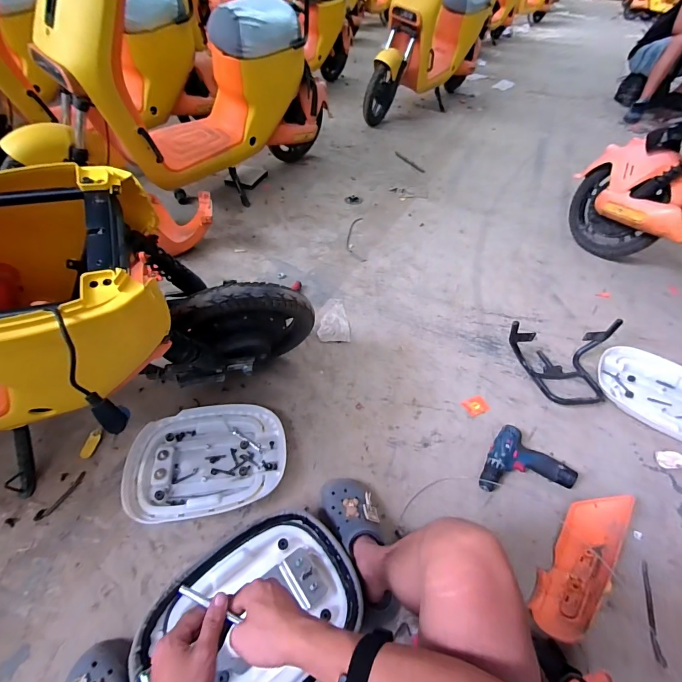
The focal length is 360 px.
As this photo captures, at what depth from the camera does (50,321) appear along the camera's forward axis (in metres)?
0.47

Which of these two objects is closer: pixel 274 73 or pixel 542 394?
pixel 542 394

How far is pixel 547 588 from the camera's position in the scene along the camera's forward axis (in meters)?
0.73

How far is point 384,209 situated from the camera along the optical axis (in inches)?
66.36

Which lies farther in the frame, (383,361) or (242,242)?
(242,242)

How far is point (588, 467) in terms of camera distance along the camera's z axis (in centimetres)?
89.3

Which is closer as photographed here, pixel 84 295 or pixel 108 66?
pixel 84 295

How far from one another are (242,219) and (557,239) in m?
1.38

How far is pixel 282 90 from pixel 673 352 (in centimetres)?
175.7

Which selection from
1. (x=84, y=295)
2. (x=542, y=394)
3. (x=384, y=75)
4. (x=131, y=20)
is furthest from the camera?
(x=384, y=75)

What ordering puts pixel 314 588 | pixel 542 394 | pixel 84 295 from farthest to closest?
pixel 542 394 > pixel 314 588 > pixel 84 295

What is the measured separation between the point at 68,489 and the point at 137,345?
1.508 ft

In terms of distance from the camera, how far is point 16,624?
25.02 inches

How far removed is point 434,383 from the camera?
3.441ft

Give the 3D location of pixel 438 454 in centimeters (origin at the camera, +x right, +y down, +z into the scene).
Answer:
(24.3, 28.4, 90.8)

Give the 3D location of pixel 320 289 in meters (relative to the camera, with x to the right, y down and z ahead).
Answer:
(-0.075, -0.188, 1.317)

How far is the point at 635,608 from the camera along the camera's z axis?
710mm

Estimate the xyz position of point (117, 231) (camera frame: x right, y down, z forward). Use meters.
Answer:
(-0.336, -0.166, 0.548)

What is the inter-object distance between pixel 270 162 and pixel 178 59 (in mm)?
594

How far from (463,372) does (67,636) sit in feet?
3.42

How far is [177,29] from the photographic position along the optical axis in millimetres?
1654

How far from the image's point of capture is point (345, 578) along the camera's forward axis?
2.217 ft

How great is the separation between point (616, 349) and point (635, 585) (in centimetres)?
64.6
